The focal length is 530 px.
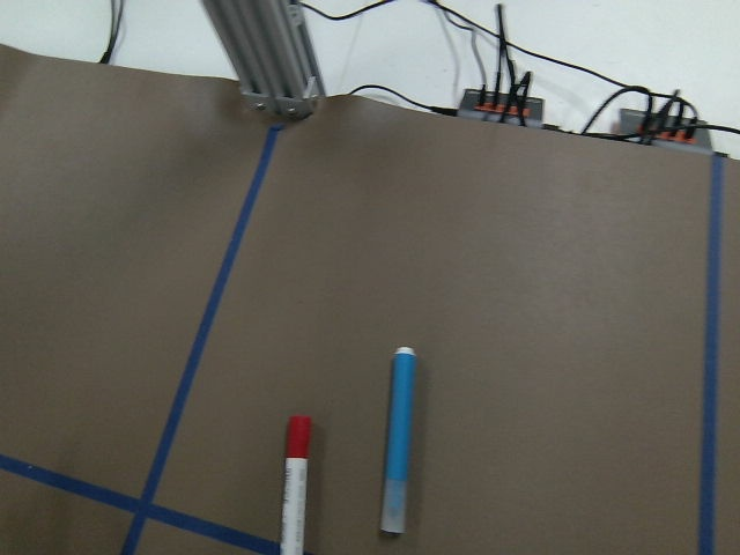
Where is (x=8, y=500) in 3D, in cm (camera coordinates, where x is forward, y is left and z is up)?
(41.5, 28.3, -17.6)

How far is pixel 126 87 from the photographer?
1.832ft

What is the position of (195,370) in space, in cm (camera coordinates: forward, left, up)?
(44.0, 14.4, -7.8)

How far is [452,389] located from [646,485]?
15.1 cm

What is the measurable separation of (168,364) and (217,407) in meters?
0.058

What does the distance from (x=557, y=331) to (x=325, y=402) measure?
19.4 cm

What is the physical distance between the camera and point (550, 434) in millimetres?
399

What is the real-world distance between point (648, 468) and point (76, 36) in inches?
33.76

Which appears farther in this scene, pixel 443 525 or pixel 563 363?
pixel 563 363

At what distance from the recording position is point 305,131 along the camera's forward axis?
0.516 metres

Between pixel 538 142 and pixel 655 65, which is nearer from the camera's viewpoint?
pixel 538 142

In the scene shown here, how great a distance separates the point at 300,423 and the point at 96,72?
44.0cm

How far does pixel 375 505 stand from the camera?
1.285ft

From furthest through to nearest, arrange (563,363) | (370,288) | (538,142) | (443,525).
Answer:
(538,142)
(370,288)
(563,363)
(443,525)

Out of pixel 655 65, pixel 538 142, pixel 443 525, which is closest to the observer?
pixel 443 525

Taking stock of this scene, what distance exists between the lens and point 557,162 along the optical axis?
48.1 centimetres

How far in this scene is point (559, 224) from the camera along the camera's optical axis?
1.506ft

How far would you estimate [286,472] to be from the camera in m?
0.404

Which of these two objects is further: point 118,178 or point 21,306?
point 118,178

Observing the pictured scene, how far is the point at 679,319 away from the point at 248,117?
427 mm

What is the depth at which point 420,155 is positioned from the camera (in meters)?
0.496

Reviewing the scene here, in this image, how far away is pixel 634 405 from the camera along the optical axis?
0.401 m

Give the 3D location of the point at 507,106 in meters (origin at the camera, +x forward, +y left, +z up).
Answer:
(0.581, -0.149, 0.184)
